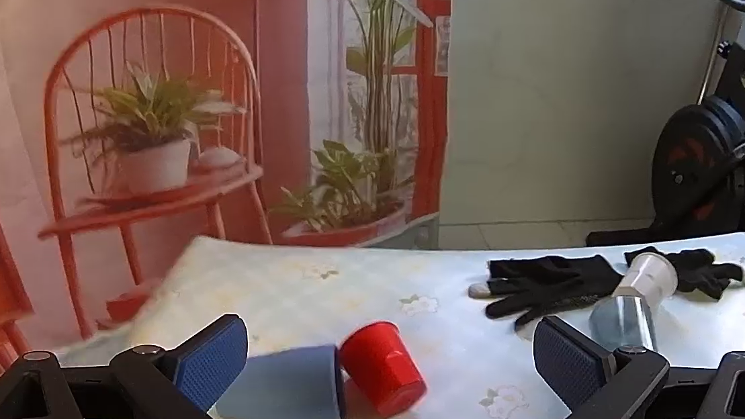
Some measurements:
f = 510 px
If someone blew on the exercise bike @ (717, 181) from the side facing away from the middle of the photo, which way would it drift in the image, left or right?

left

Measuring in pixels up from the bottom edge of the photo, is the red cup @ (377, 360) at a lesser height than the exercise bike @ (717, 181)?

yes

Seen from the camera, is the motion left or right when the hand shifts sideways from where the exercise bike @ (717, 181) is to where the blue cup @ (287, 387) is?

left

